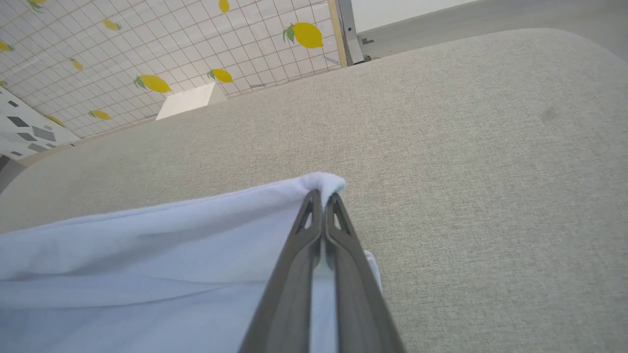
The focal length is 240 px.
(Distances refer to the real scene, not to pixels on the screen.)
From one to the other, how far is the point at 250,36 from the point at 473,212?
2.669 ft

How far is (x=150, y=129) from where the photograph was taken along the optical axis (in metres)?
0.400

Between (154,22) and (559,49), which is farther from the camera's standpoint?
(154,22)

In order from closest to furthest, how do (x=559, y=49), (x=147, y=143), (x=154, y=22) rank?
(x=559, y=49) < (x=147, y=143) < (x=154, y=22)

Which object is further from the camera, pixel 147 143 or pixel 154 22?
pixel 154 22

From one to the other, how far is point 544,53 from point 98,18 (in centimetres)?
106.6

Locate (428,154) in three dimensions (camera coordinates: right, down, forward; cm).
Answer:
(10.6, -2.0, 22.5)

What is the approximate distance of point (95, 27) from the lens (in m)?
0.710

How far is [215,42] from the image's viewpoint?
0.772 meters

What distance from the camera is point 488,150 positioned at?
0.213 m

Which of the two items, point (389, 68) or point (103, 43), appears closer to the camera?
point (389, 68)

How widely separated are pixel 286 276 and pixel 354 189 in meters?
0.165

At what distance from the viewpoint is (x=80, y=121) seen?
1.027 meters

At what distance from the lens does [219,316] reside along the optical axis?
18.6 centimetres

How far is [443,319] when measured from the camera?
0.511 ft

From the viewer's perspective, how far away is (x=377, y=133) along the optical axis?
0.255m

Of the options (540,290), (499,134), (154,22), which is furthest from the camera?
(154,22)

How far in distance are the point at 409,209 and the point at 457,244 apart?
42mm

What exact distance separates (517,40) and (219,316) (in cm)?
45.0

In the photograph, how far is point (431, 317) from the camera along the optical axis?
0.158 metres

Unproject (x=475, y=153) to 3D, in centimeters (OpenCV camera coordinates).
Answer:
(14.4, -2.0, 21.4)

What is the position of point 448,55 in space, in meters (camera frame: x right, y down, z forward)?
(0.173, -0.156, 0.308)

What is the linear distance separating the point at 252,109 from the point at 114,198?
218 mm
